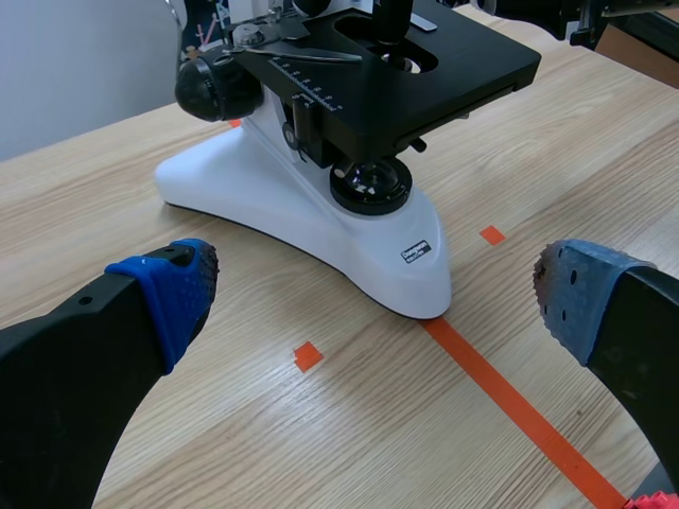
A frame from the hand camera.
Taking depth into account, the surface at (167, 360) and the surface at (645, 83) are 728mm apart.
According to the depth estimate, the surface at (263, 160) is 369mm from the camera.
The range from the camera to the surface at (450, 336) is 331mm.
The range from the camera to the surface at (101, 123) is 1282mm.
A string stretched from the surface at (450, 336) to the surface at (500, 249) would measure 110mm.
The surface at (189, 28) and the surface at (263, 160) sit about 1086mm from each other.
